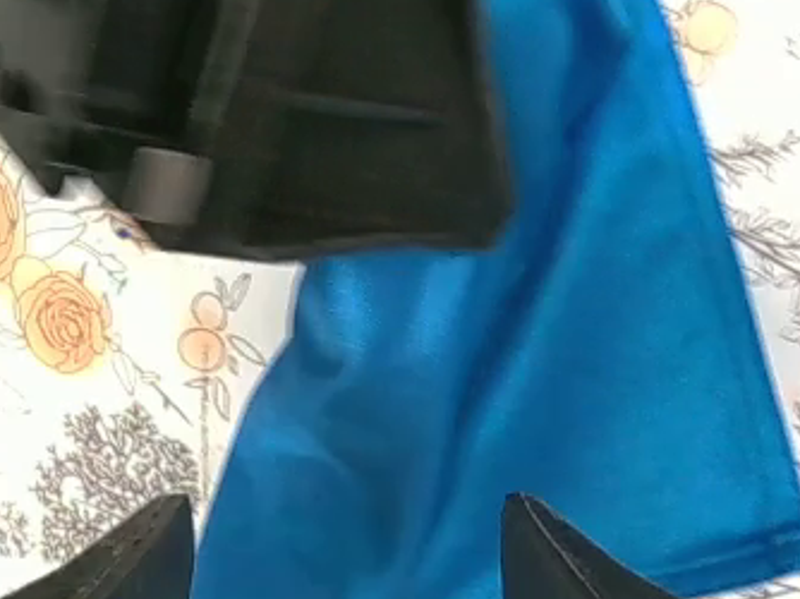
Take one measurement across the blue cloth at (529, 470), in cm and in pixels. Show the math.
True size ≈ 11.6 cm
Endpoints: (277, 363), (775, 576)
Size in pixels = √((775 − 277)² + (576 − 363)²) = 542 px
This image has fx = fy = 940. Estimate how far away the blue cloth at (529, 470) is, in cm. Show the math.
Depth = focal length × true size / size in pixels = 940 × 11.6 / 542 = 20.1 cm
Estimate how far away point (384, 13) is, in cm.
13.9
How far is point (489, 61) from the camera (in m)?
0.156
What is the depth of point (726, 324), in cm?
19.2
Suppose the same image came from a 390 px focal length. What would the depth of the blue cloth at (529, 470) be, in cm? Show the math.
Depth = focal length × true size / size in pixels = 390 × 11.6 / 542 = 8.3 cm
